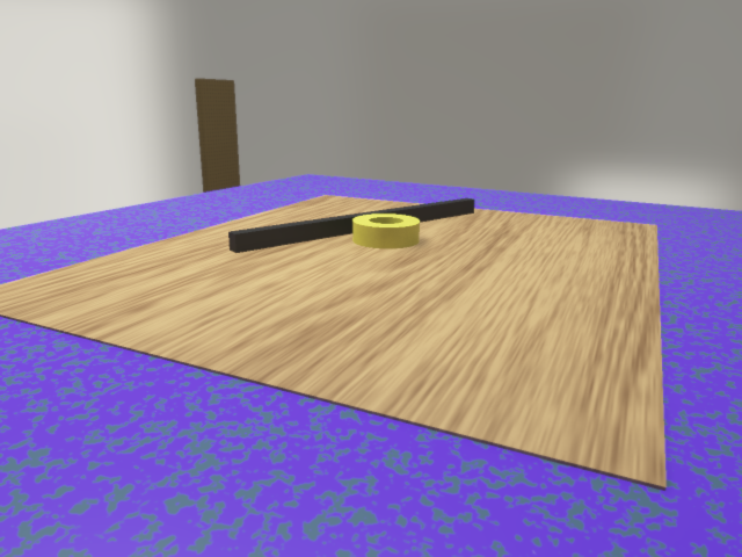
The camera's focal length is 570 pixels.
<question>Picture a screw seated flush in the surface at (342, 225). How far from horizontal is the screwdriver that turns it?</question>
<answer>1°</answer>
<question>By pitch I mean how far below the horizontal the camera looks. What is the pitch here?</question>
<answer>17°</answer>
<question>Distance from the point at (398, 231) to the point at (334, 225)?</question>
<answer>7 cm</answer>
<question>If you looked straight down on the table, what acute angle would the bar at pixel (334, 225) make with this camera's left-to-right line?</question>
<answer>39°</answer>
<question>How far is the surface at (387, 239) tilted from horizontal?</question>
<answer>90°</answer>
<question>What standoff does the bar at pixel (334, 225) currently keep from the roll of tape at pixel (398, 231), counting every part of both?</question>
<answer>1 cm</answer>
